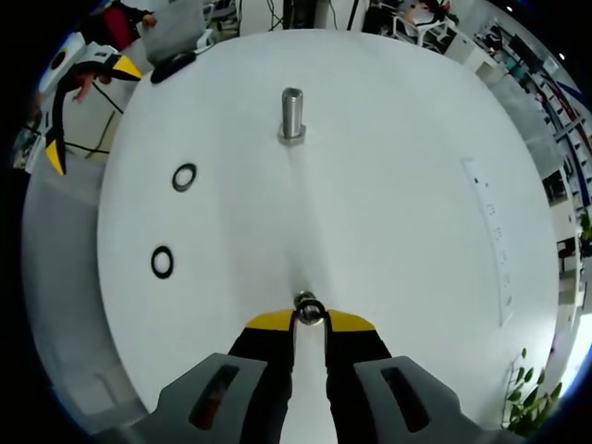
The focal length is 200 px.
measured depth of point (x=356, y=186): 7.7 inches
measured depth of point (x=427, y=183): 8.0 inches
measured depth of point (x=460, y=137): 9.2 inches
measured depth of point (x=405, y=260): 7.1 inches
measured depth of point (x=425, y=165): 8.3 inches
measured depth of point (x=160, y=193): 7.1 inches
